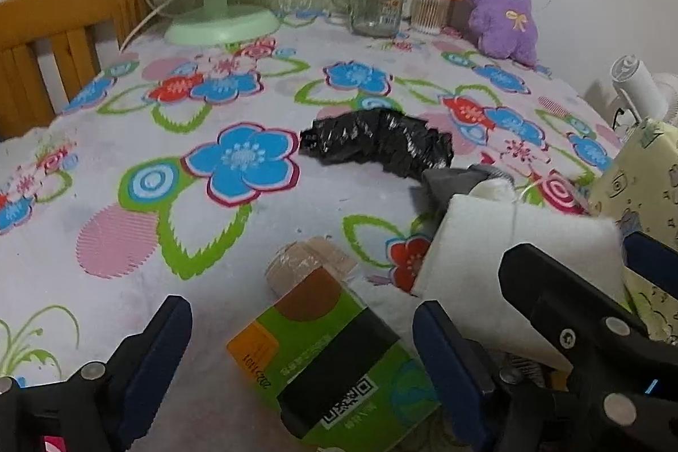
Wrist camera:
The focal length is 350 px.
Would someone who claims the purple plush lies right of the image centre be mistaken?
no

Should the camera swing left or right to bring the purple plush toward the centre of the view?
right

